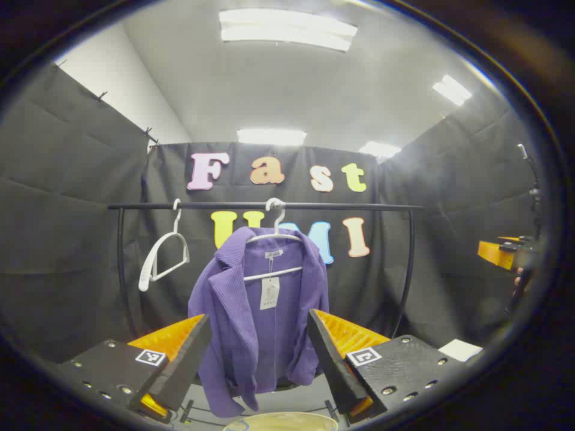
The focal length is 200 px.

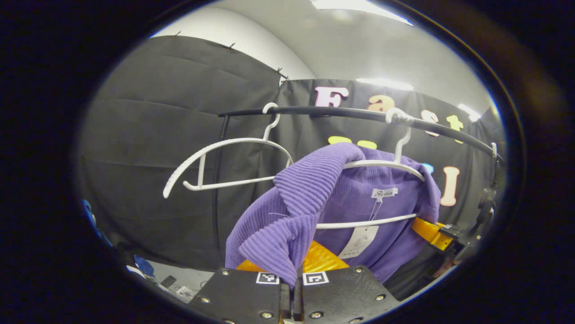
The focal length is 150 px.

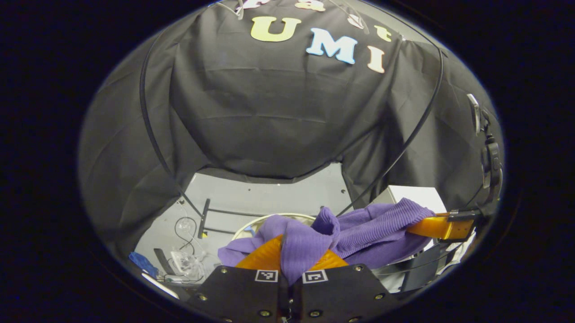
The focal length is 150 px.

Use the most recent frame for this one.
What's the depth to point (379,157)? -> The depth of point (379,157) is 1035 millimetres.
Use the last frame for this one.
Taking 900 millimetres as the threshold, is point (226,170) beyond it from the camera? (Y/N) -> Y.
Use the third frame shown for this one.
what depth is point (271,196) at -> Measured from the camera, point (271,196) is 1111 millimetres away.
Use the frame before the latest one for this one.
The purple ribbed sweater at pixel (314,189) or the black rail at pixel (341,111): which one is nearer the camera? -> Between the purple ribbed sweater at pixel (314,189) and the black rail at pixel (341,111), the lens is nearest to the purple ribbed sweater.
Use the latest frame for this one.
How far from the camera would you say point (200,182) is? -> From where the picture was taken, point (200,182) is about 1098 millimetres away.
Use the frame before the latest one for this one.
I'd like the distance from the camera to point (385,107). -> The range from the camera to point (385,107) is 867 millimetres.
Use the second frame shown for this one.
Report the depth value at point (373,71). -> The picture puts point (373,71) at a depth of 2096 millimetres.
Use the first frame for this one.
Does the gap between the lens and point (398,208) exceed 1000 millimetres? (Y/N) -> N.
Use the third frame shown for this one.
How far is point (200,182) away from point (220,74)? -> Point (220,74) lies at a distance from point (200,182) of about 1003 millimetres.
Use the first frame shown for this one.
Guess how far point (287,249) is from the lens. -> Relative to the camera, point (287,249) sits at a depth of 464 millimetres.
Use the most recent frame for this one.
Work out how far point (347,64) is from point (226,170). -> The distance of point (347,64) from point (226,170) is about 1369 millimetres.
